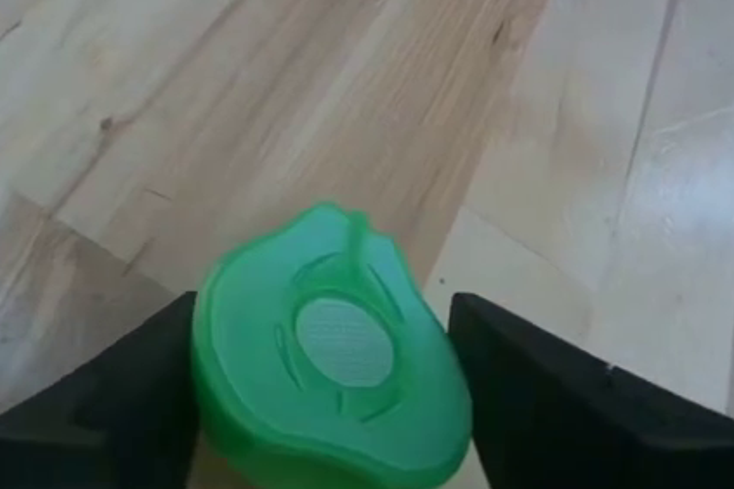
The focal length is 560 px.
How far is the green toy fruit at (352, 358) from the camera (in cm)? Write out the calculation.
Real size ≈ 4.1 cm
Opposite edges: (208, 438), (432, 315)
Size in the image = √((432 - 208)² + (438 - 315)²) = 256 px
Depth = focal length · real size / size in the image = 560 · 4.1 / 256 = 9.0 cm
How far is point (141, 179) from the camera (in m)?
0.114
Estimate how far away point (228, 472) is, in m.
0.100
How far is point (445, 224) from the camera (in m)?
0.132
